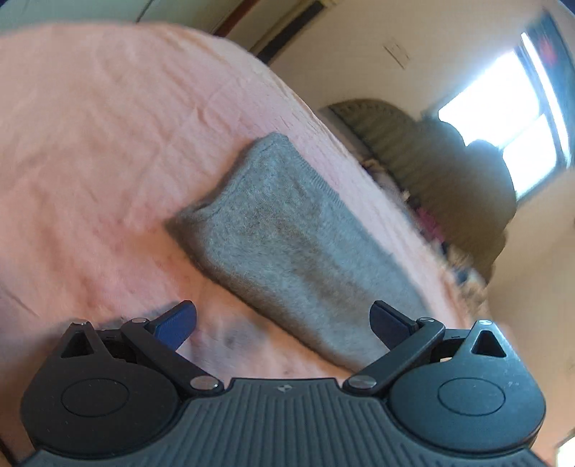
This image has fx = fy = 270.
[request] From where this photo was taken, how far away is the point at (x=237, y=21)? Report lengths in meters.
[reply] It's 1.050 meters away.
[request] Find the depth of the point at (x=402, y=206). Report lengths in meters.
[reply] The point at (x=402, y=206) sits about 1.160 meters away.
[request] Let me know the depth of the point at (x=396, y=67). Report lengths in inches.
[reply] Estimated at 44.5 inches.
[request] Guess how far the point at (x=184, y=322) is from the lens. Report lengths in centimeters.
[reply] It's about 11.6 centimeters away.
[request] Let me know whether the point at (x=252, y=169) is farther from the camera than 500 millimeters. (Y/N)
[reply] N.
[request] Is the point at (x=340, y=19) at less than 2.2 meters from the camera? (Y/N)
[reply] Y.
